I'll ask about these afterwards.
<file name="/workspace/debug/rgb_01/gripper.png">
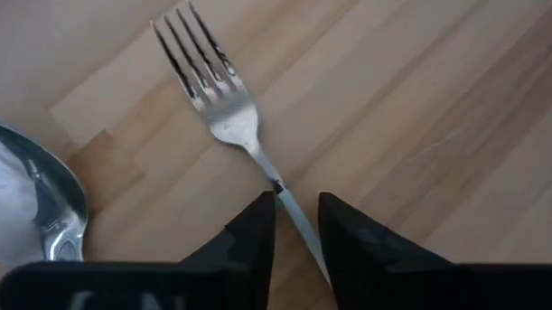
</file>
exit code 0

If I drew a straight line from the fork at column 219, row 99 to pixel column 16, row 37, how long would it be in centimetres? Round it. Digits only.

8

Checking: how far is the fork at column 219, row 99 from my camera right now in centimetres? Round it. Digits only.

11

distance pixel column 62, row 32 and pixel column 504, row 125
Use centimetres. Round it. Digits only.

17

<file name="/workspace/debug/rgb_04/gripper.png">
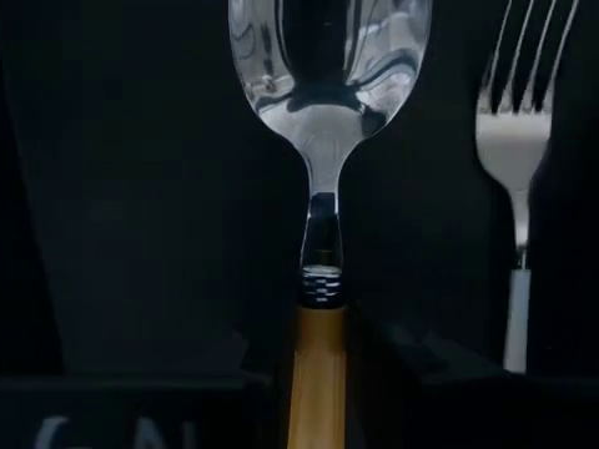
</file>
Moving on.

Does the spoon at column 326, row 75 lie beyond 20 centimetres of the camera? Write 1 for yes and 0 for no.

0

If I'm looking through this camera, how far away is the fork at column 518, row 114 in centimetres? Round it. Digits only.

13

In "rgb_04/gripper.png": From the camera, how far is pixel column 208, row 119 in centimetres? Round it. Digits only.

13

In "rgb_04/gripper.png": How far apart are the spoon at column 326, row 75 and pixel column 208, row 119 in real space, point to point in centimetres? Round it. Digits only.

5

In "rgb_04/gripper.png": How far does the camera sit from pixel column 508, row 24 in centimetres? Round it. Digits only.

12

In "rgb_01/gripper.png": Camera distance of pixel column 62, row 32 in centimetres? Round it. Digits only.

11

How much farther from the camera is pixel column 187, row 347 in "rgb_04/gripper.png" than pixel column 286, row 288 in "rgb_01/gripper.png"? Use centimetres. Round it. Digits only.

4

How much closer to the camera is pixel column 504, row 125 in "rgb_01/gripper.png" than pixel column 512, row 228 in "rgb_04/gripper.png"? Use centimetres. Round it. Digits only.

2

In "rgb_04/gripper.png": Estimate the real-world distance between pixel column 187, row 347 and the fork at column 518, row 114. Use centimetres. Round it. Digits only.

13

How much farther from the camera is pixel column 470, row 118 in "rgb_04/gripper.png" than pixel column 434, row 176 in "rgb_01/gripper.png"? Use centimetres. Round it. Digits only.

2

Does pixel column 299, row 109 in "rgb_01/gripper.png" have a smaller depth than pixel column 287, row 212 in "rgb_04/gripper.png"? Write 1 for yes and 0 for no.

1

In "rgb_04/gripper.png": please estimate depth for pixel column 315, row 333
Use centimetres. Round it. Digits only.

10

